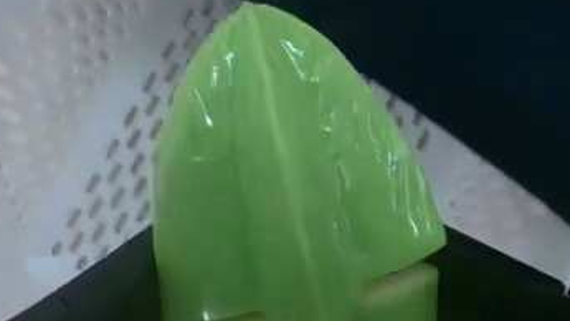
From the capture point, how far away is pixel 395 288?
9.0cm

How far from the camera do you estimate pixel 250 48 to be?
0.274ft

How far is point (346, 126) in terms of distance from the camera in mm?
87

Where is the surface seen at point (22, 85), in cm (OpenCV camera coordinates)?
(-7.9, -2.3, 15.4)

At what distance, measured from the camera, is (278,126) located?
83mm

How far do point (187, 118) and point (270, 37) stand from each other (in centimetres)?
1.8

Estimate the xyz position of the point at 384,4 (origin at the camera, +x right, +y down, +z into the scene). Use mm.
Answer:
(24, -38, 134)

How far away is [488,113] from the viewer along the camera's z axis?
0.127 metres

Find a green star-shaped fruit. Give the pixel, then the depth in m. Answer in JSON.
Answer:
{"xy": [288, 220], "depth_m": 0.084}

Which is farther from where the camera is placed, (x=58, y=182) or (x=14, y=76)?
(x=58, y=182)

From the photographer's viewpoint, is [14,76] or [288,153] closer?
[288,153]

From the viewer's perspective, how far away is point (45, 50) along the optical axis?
15.6cm

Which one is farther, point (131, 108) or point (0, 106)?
point (131, 108)

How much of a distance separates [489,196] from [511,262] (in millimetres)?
121

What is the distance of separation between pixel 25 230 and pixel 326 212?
14.7cm

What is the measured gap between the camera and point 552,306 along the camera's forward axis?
0.071 m

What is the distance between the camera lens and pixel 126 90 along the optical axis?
0.200 m
